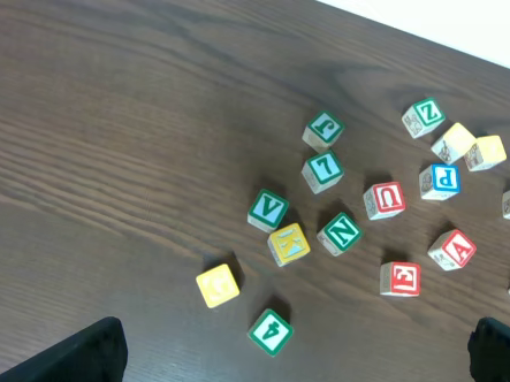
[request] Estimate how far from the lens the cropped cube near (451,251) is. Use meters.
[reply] Estimated at 0.374 m.
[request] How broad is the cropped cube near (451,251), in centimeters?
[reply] Something like 4.0 cm.
